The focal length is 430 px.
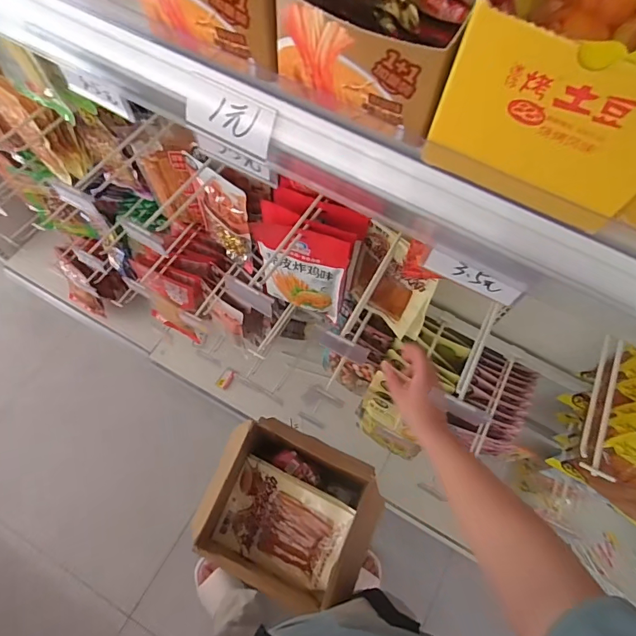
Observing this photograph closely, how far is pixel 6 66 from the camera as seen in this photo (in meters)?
0.694

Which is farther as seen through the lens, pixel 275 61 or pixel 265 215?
pixel 265 215

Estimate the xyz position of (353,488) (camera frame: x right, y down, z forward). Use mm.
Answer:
(80, 384, 968)

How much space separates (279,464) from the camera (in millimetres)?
950

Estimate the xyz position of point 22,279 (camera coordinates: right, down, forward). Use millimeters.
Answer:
(-1263, -166, 1839)

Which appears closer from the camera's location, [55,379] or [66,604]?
[66,604]

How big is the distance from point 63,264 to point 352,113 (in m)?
1.468

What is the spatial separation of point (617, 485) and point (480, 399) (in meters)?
0.286

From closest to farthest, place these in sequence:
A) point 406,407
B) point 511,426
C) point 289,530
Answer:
point 406,407, point 289,530, point 511,426

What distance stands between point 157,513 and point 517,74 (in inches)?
73.30

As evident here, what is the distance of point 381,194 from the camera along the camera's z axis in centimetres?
28.9

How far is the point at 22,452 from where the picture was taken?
1860 millimetres

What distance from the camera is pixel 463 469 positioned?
59.8cm

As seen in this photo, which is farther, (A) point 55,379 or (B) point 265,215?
(A) point 55,379

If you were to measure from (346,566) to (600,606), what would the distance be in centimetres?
49.7

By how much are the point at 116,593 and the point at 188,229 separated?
1323 millimetres

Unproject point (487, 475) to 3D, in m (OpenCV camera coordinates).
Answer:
(0.230, 0.214, 0.584)

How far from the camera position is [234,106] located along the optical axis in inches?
11.83

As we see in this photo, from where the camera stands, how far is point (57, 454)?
6.151 feet

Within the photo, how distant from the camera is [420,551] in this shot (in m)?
1.422

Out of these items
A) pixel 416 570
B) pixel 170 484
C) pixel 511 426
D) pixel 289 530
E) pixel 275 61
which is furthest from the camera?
pixel 170 484

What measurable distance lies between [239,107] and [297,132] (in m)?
0.046

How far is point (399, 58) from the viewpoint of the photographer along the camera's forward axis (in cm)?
22.2
